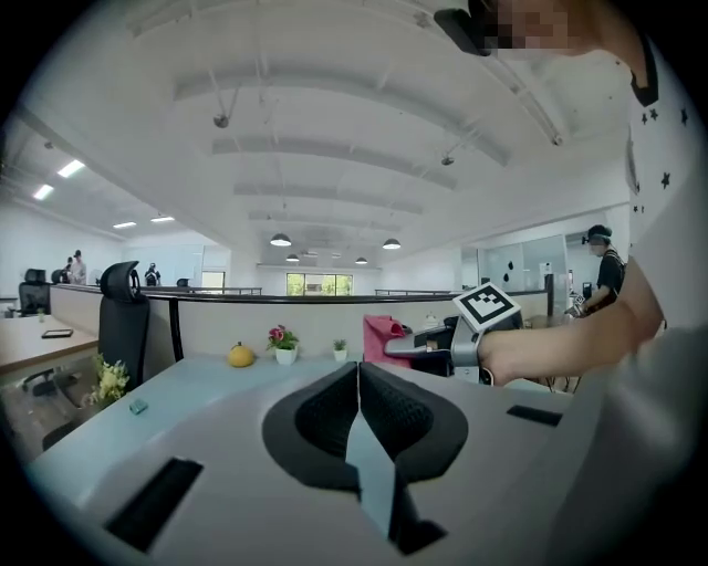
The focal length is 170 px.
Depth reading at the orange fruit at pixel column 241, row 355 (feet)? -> 1.7 ft
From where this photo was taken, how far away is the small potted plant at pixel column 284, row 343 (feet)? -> 1.9 ft
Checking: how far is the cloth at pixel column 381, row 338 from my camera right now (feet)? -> 0.9 ft
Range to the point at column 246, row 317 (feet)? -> 2.0 ft
